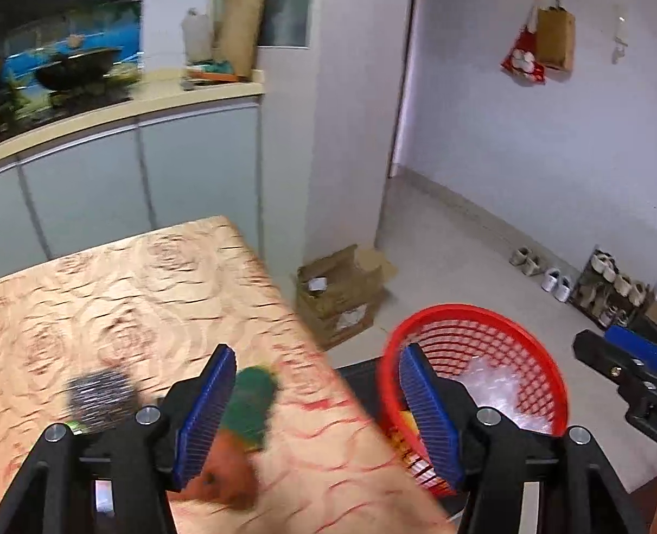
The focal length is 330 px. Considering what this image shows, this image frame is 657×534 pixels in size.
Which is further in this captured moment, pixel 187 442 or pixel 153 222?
pixel 153 222

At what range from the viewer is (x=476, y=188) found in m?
1.936

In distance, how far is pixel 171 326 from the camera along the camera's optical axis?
0.946 ft

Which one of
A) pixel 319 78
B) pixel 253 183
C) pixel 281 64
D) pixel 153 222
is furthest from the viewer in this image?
pixel 253 183

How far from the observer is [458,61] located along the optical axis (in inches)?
65.11

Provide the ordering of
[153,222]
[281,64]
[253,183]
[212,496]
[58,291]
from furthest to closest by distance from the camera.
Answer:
1. [253,183]
2. [153,222]
3. [281,64]
4. [58,291]
5. [212,496]

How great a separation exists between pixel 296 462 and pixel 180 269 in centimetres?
24.8

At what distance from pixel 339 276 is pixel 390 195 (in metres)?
1.185

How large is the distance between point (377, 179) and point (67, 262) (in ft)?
2.998

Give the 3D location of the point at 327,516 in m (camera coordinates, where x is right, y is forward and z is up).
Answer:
(0.001, 0.175, -0.163)

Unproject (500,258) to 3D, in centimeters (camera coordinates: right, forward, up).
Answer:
(94.6, 167.2, 4.7)

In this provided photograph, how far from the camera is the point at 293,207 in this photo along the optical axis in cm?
99.3

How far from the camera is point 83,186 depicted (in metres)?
0.720

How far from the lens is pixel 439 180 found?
215.3 centimetres

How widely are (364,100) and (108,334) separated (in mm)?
833

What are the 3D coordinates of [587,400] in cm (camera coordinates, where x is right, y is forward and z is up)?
(103.6, 95.5, -52.5)

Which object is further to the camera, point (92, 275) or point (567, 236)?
point (567, 236)

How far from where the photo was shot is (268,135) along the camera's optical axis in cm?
95.9

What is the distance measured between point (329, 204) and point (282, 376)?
77.6 cm

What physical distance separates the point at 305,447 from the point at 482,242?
182.3 cm

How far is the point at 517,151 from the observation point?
1.607 meters

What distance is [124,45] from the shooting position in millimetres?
931

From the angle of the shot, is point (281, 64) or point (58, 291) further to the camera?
point (281, 64)
